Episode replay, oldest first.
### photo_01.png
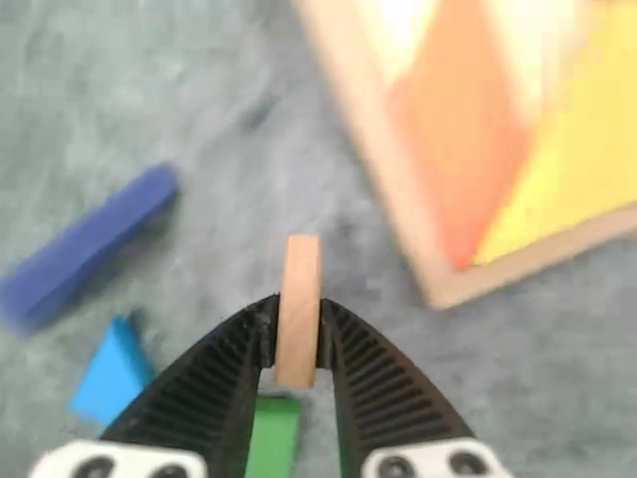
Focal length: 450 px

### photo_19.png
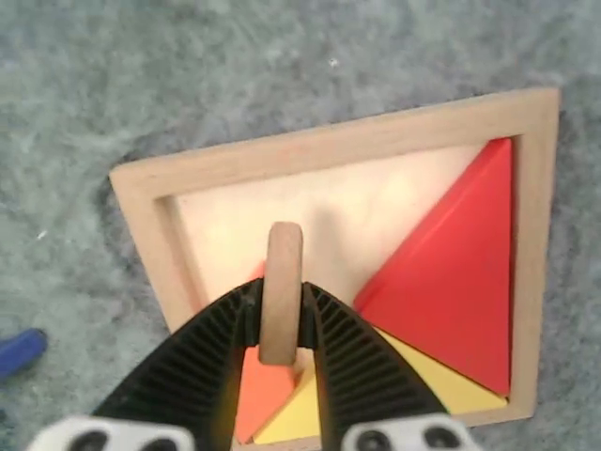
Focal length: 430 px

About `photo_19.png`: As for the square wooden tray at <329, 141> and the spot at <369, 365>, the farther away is the square wooden tray at <329, 141>.
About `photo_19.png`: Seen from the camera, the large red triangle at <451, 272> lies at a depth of 13 centimetres.
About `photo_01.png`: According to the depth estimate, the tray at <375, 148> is 11 centimetres from the camera.
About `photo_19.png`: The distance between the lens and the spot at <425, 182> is 13 centimetres.
